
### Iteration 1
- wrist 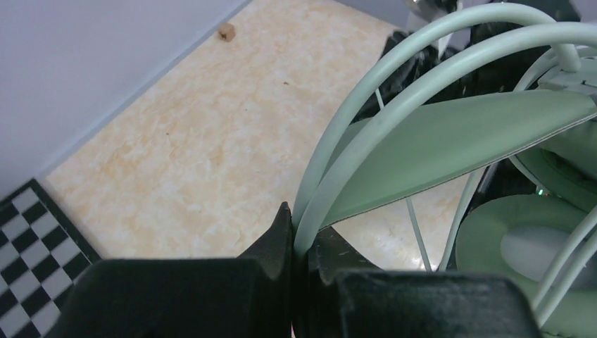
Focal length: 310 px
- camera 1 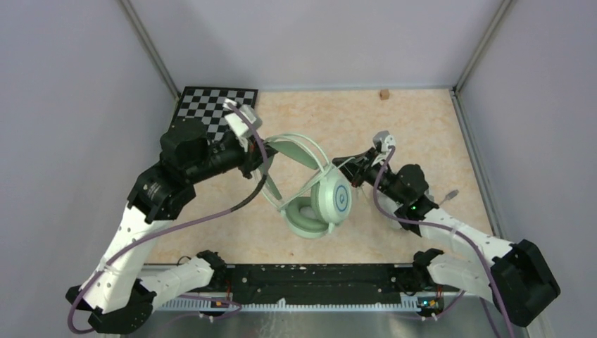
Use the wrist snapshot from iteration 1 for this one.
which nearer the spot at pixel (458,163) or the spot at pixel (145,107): the spot at pixel (458,163)

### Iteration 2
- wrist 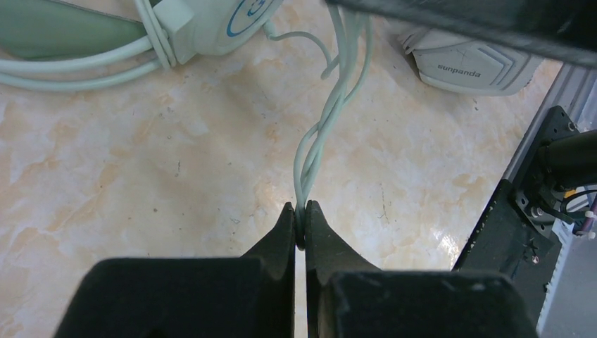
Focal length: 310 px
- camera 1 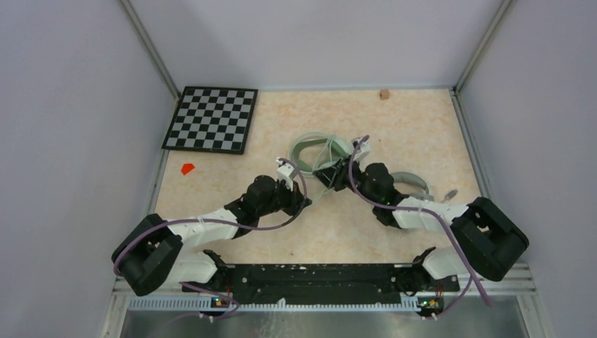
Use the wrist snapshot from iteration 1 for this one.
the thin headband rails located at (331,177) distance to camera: 9.0 cm
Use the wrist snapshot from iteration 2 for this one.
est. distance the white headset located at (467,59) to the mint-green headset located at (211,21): 22.5 cm
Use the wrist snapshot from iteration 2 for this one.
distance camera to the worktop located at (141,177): 19.1 cm
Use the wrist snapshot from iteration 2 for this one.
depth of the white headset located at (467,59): 27.1 cm
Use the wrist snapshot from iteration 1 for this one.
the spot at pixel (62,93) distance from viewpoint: 57.7 cm
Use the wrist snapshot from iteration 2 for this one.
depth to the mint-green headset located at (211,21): 16.4 cm
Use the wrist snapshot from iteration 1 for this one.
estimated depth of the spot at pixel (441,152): 10.7 cm
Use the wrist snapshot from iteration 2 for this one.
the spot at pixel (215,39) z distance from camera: 18.4 cm
